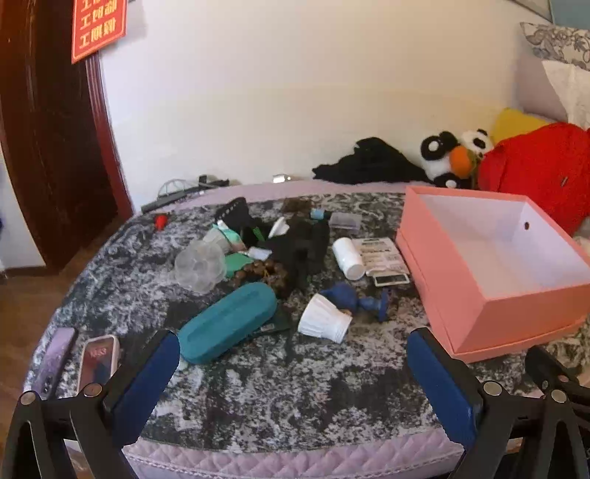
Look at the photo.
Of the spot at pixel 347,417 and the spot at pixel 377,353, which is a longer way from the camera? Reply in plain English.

Comparing how far the spot at pixel 347,417 and the spot at pixel 377,353 are from the camera, the farther is the spot at pixel 377,353.

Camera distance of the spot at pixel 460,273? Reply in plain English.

The range from the camera to the spot at pixel 460,273 is 26.2 cm.

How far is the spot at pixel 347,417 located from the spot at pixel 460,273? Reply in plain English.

The real-world distance between the spot at pixel 347,417 and the spot at pixel 460,273 is approximately 23.0 cm.

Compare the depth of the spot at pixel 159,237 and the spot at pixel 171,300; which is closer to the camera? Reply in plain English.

For the spot at pixel 159,237 versus the spot at pixel 171,300, closer to the camera is the spot at pixel 171,300.

